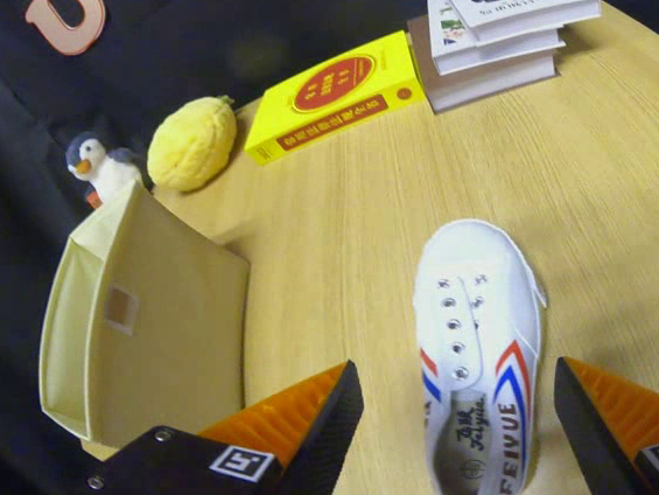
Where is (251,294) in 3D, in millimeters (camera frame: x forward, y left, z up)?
(413, 88, -59)

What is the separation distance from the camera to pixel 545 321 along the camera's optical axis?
22.6cm

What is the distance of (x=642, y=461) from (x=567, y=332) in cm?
18.1

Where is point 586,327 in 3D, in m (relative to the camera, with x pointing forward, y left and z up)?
(0.206, -0.163, -0.066)

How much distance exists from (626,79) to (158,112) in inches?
40.70

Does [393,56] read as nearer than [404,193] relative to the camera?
No

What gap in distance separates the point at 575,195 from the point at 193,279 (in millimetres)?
350

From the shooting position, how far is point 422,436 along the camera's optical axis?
0.770 ft

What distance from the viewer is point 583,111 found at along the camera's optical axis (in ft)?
0.961

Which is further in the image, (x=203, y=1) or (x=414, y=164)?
(x=203, y=1)

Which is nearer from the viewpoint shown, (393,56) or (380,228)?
(380,228)

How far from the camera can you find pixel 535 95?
341 millimetres

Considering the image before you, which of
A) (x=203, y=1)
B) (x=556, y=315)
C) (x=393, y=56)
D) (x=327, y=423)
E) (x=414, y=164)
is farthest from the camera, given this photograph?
(x=203, y=1)

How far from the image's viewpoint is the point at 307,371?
1.052 feet

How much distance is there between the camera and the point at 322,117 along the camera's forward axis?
475mm

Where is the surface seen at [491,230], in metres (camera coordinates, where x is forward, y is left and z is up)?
(0.244, -0.110, 0.012)

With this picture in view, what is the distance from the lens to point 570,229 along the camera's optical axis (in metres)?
0.247

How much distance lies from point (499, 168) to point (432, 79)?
0.166 metres

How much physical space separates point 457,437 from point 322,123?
17.20 inches

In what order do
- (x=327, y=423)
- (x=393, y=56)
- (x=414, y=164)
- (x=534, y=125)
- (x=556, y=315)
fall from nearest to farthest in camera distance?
1. (x=327, y=423)
2. (x=556, y=315)
3. (x=534, y=125)
4. (x=414, y=164)
5. (x=393, y=56)

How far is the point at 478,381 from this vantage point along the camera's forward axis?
0.194 m

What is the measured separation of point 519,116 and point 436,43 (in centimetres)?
15.0

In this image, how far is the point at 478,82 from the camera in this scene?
0.369 metres
